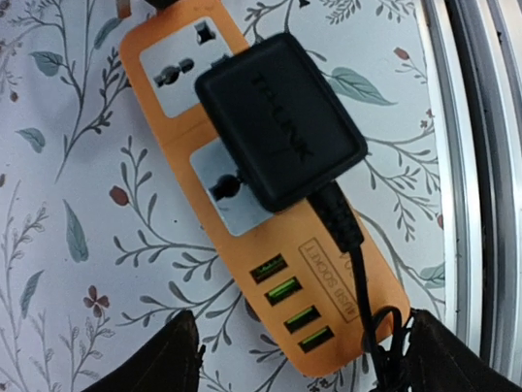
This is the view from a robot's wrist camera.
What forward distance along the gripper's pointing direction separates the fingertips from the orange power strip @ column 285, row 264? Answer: about 2.3 centimeters
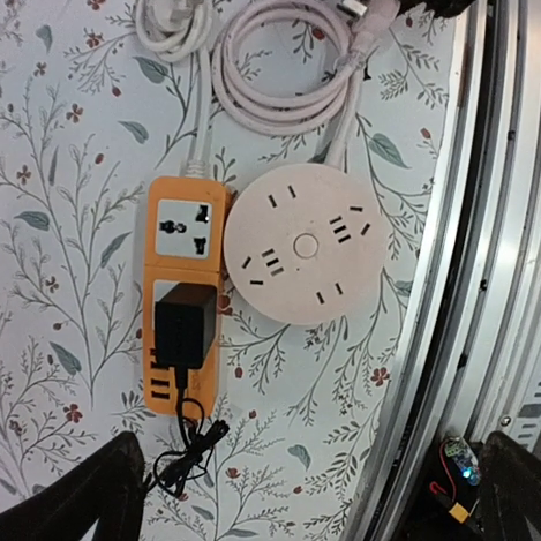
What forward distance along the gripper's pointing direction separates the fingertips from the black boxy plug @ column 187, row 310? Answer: about 9.8 centimeters
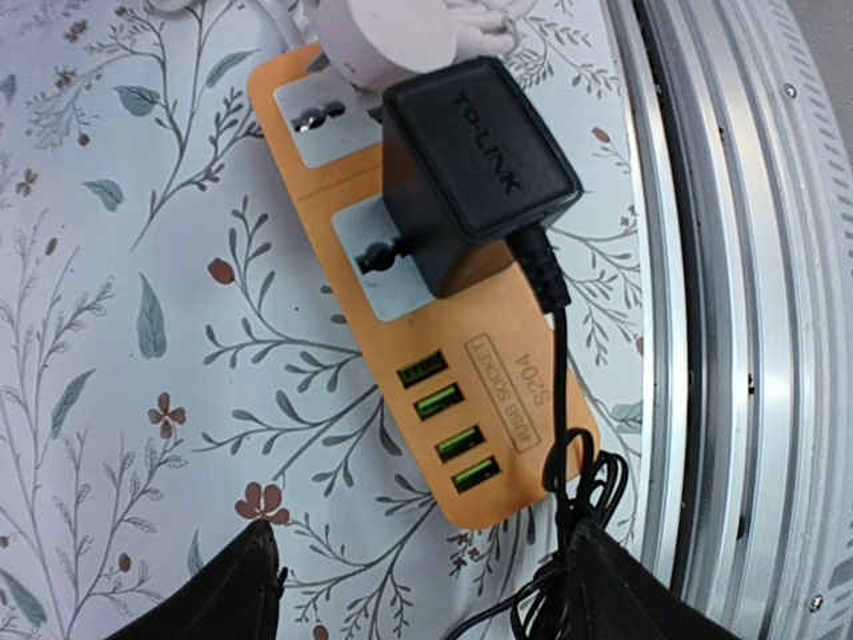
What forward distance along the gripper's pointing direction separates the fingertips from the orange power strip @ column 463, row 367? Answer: about 3.8 centimeters
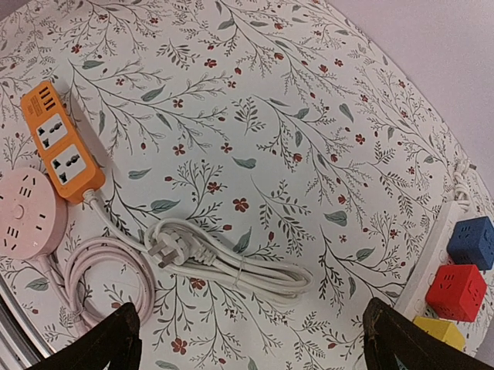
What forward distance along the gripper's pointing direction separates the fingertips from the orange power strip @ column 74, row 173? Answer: about 14.9 centimeters
